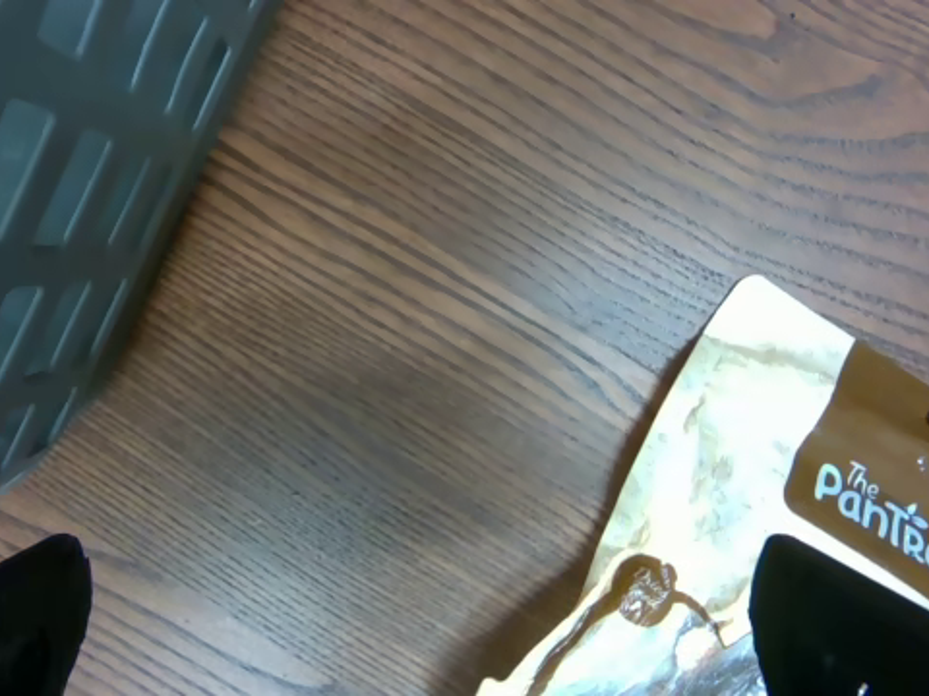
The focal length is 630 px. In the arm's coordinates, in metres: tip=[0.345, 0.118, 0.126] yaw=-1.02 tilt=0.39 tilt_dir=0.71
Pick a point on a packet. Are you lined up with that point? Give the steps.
Packet: pixel (806, 445)
Where the gripper would land: (432, 418)
Gap right in the image ≈ 0.121 m
Gap up in the image ≈ -0.002 m
Image right, in the arm's axes = (cos(yaw), sin(yaw)) = (cos(-1.02), sin(-1.02)) = (0.523, -0.852)
Image up, in the arm's axes = (-sin(yaw), cos(yaw)) = (0.852, 0.523)
Move = gap right × image right + gap up × image up = 0.121 × (0.523, -0.852) + (-0.002) × (0.852, 0.523) = (0.062, -0.104) m
Goal = tip + move = (0.345, 0.118) + (0.062, -0.104) = (0.407, 0.014) m
Distance to move = √(0.062² + (-0.104)²) = 0.121 m
Lined up (within 0.02 m)? 0.121 ≥ 0.02, so no
